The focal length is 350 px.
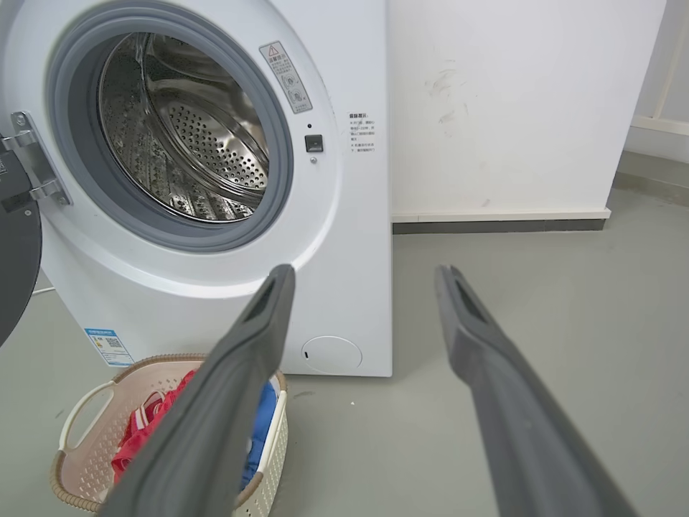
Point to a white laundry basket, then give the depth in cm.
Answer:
(81, 467), 50.9 cm

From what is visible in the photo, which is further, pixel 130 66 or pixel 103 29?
pixel 130 66

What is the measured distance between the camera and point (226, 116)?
2.753 feet

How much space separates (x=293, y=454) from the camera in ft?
2.045

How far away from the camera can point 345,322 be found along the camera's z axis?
62.3 cm

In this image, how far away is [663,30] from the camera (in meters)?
1.064

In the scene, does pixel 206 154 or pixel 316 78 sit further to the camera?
pixel 206 154

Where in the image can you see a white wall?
(511, 108)

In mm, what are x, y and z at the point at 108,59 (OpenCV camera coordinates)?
(-327, -274, 487)

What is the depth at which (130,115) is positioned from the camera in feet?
2.581

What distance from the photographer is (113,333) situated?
71.3cm

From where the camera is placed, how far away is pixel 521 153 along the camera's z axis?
3.291 ft

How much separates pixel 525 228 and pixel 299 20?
1002 mm

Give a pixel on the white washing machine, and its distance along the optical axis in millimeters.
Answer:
(346, 287), 576 millimeters

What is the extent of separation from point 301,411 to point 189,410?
68.1 cm

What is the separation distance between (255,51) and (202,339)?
51.0 centimetres

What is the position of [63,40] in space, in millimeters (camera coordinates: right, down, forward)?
(-350, -271, 435)

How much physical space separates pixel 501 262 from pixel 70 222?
1008 mm

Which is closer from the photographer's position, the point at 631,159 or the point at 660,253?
the point at 660,253

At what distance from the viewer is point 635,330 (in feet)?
2.520
